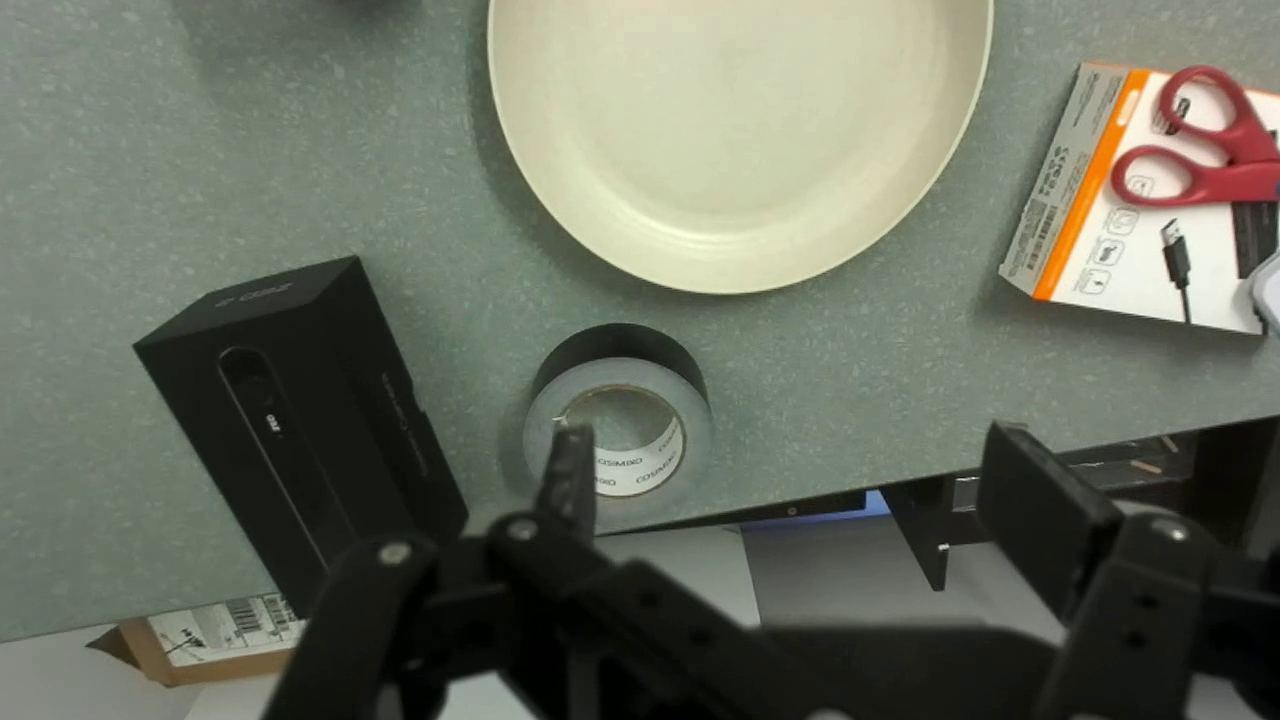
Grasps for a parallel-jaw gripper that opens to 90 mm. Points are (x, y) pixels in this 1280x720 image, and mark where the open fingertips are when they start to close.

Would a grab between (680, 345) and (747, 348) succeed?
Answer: No

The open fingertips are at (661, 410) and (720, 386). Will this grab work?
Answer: Yes

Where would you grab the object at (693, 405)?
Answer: [[659, 418], [724, 418]]

